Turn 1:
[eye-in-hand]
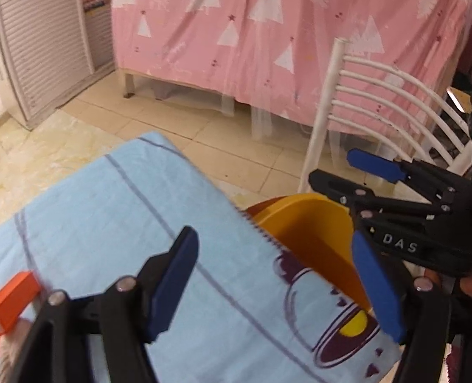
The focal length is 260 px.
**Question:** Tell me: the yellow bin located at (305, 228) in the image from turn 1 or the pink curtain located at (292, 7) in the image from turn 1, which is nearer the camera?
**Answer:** Of the yellow bin located at (305, 228) in the image from turn 1 and the pink curtain located at (292, 7) in the image from turn 1, the lower depth value goes to the yellow bin.

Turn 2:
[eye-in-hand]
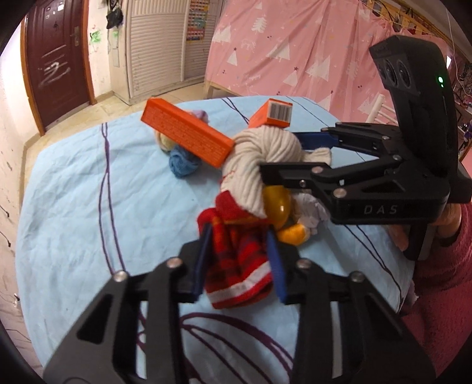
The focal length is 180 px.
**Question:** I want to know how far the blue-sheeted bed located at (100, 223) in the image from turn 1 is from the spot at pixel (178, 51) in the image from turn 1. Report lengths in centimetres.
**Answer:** Straight-line distance, the blue-sheeted bed located at (100, 223) in the image from turn 1 to the spot at pixel (178, 51) in the image from turn 1: 136.9 centimetres.

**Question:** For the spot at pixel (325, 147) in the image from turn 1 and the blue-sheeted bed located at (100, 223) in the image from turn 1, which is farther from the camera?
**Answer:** Comparing how far the spot at pixel (325, 147) in the image from turn 1 and the blue-sheeted bed located at (100, 223) in the image from turn 1 are from the camera, the farther is the spot at pixel (325, 147) in the image from turn 1.

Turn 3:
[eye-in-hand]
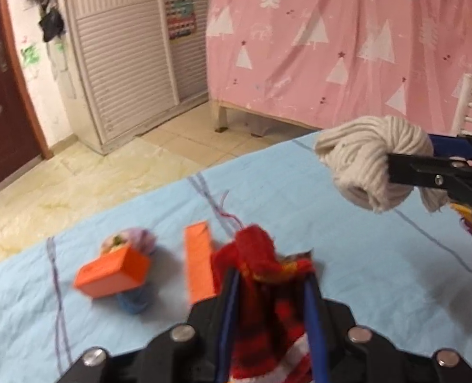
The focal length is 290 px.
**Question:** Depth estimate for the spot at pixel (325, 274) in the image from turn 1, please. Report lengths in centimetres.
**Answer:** The depth of the spot at pixel (325, 274) in the image from turn 1 is 53.3 centimetres.

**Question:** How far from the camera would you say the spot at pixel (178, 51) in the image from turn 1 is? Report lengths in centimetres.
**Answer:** From where the picture was taken, the spot at pixel (178, 51) in the image from turn 1 is about 133.6 centimetres away.

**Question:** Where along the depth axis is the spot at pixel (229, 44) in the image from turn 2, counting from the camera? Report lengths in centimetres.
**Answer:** The distance between the lens and the spot at pixel (229, 44) in the image from turn 2 is 130.5 centimetres.

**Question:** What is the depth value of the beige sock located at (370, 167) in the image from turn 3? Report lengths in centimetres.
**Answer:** The distance between the lens and the beige sock located at (370, 167) in the image from turn 3 is 16.2 centimetres.

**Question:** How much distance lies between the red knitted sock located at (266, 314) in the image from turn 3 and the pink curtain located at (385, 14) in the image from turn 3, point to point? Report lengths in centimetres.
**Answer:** Going straight from the red knitted sock located at (266, 314) in the image from turn 3 to the pink curtain located at (385, 14) in the image from turn 3 covers 148.0 centimetres.

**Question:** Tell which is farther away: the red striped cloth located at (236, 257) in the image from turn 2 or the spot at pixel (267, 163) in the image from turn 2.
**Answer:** Ranking the red striped cloth located at (236, 257) in the image from turn 2 and the spot at pixel (267, 163) in the image from turn 2 by depth, the farther comes out as the spot at pixel (267, 163) in the image from turn 2.

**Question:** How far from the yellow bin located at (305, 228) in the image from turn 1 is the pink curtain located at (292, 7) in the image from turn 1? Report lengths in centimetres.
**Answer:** The yellow bin located at (305, 228) in the image from turn 1 lies at a distance from the pink curtain located at (292, 7) in the image from turn 1 of about 104.0 centimetres.

